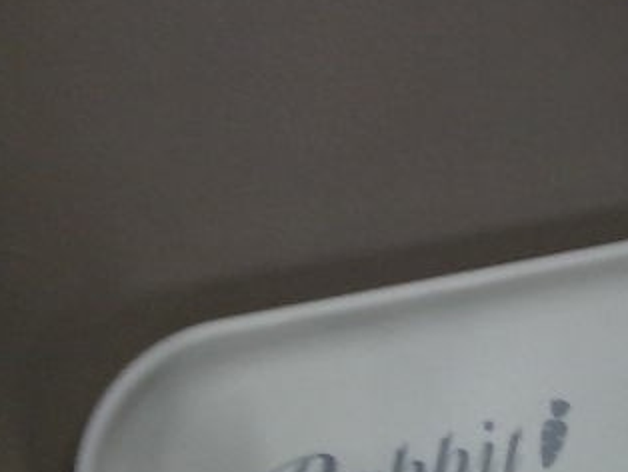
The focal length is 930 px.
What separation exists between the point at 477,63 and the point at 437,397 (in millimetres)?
87

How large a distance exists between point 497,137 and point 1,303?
0.416 feet

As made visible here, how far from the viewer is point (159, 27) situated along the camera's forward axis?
8.71 inches

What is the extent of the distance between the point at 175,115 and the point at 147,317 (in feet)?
0.15

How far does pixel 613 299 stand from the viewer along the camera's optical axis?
0.822 feet

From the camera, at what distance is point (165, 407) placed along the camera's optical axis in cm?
22.0

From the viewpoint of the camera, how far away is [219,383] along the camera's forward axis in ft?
0.73

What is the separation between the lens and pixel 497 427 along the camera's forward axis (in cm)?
24.2

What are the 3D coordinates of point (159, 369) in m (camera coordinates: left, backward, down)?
(0.036, -0.218, 0.031)

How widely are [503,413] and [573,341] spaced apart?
28 millimetres

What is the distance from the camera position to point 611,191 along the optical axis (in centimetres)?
25.2

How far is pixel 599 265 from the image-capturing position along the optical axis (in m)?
0.24

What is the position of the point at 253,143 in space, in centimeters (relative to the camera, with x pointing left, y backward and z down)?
(1.4, -22.7, -2.2)

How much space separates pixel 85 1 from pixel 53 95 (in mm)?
22

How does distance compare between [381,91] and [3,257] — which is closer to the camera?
[3,257]

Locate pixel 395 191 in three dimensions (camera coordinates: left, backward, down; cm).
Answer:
(-2.0, -23.6, -1.1)

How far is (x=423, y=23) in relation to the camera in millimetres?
237

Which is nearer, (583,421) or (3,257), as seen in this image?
(3,257)

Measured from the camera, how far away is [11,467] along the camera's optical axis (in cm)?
21.2

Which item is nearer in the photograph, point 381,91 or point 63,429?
point 63,429

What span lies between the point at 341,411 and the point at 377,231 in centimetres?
4.6
